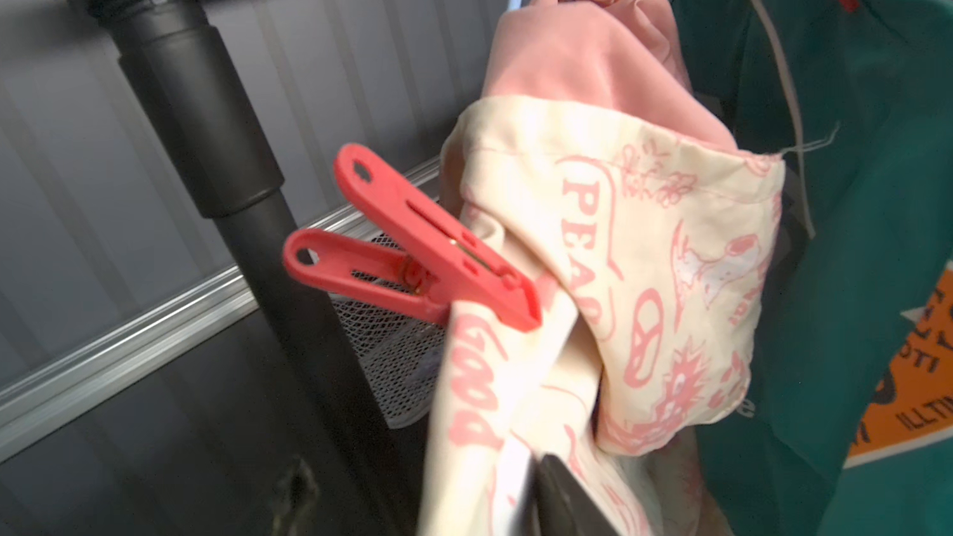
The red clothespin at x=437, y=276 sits 42 millimetres from the gripper's fingertips.
